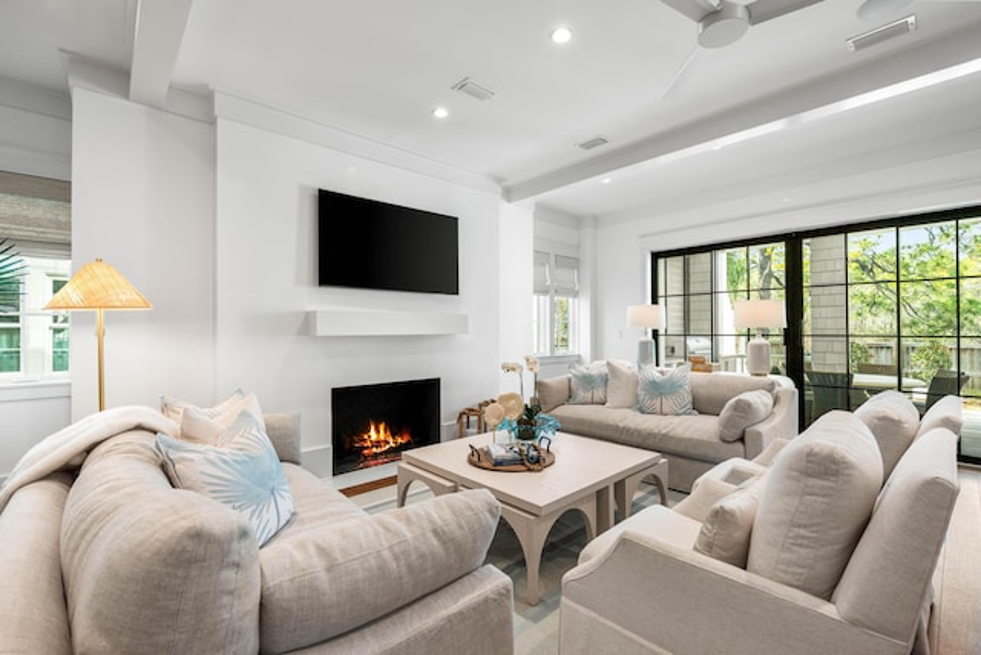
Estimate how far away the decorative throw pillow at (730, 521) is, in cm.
120.4
